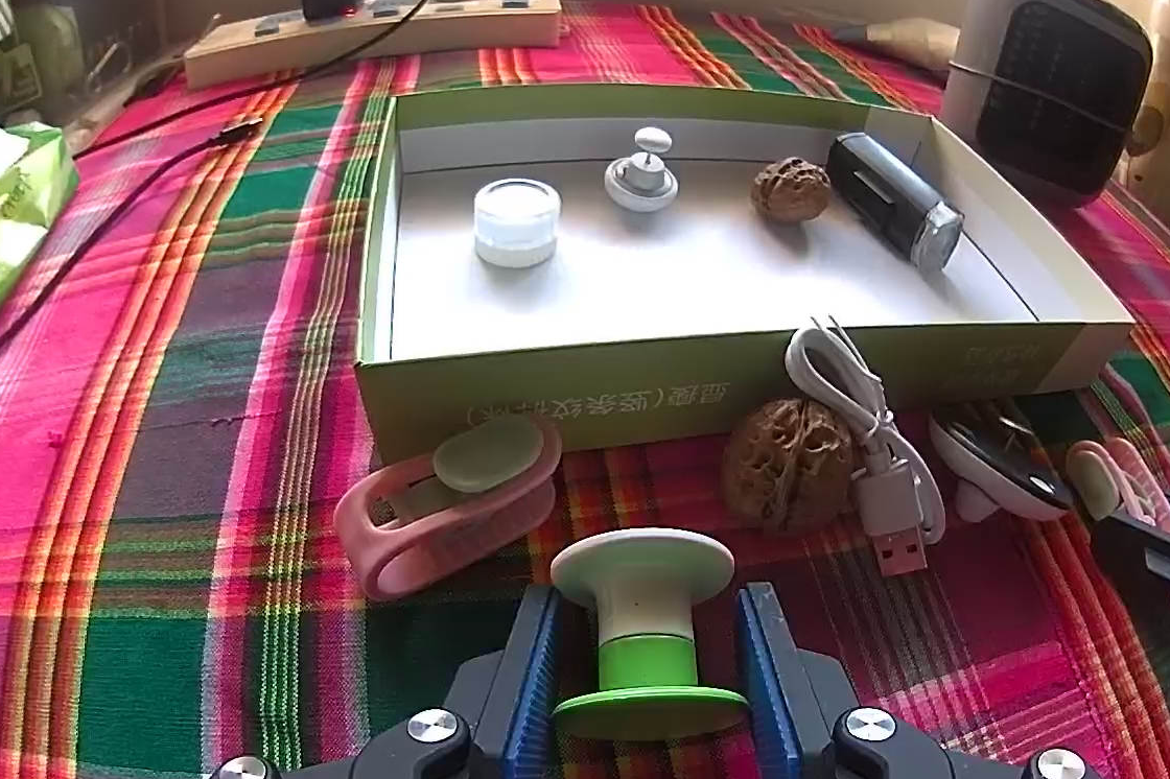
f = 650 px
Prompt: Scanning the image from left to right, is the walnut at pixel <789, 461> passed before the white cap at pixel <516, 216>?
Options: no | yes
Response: no

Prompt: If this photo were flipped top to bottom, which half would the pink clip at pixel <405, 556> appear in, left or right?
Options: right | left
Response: left

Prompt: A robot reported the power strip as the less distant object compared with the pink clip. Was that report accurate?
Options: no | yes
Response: no

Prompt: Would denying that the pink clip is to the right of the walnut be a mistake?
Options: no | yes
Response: no

